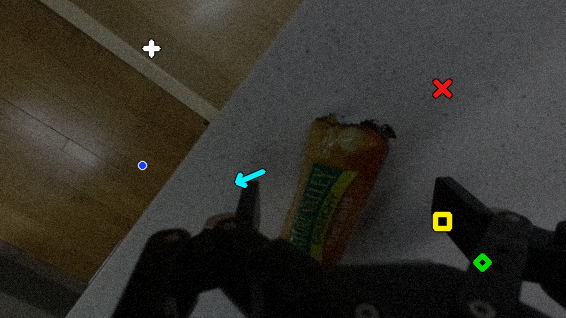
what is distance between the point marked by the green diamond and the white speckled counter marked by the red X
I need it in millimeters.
121 mm

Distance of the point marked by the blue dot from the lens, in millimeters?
1162 mm

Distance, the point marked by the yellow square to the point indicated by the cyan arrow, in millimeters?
117 mm

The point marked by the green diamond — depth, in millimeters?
84 mm

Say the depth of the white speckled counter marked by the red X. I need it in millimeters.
179 mm

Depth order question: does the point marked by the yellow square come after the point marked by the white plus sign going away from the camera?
no

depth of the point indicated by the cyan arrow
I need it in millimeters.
203 mm

